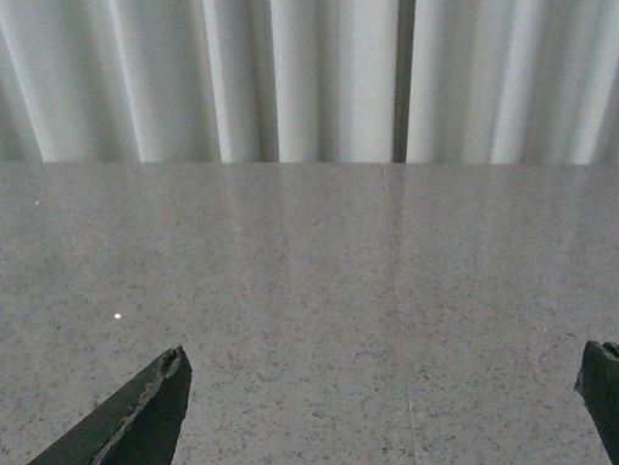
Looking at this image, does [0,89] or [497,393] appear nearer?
[497,393]

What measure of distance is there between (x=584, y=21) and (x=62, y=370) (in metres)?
0.676

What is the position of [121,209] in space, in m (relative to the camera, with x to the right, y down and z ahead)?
(-0.210, -0.026, 0.552)

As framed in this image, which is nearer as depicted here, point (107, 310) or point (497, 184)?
point (107, 310)

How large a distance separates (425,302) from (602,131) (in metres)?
0.435

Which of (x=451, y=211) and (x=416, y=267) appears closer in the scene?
(x=416, y=267)

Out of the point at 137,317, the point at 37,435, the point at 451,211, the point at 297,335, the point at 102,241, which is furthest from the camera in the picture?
the point at 451,211

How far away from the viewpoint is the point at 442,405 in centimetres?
28.9

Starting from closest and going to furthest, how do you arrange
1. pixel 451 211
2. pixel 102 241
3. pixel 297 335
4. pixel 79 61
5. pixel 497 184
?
pixel 297 335, pixel 102 241, pixel 451 211, pixel 497 184, pixel 79 61

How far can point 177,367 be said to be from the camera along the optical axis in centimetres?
9.3

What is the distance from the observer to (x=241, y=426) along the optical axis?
11.06 inches

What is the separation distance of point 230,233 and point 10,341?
0.211 metres

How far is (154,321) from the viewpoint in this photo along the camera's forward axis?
37.1cm

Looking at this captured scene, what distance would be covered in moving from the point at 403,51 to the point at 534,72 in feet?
0.550

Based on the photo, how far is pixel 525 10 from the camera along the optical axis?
0.575 metres

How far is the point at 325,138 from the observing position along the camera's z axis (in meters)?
0.714

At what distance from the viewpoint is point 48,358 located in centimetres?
33.9

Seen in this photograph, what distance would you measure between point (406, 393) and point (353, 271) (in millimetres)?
145

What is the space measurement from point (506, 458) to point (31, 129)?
0.743m

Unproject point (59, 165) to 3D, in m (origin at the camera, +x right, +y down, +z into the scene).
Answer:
(-0.343, -0.092, 0.683)

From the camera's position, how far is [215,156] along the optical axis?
75.3 centimetres

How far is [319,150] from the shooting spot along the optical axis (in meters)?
0.721

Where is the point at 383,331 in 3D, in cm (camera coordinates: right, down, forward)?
(5.4, 7.3, 35.2)
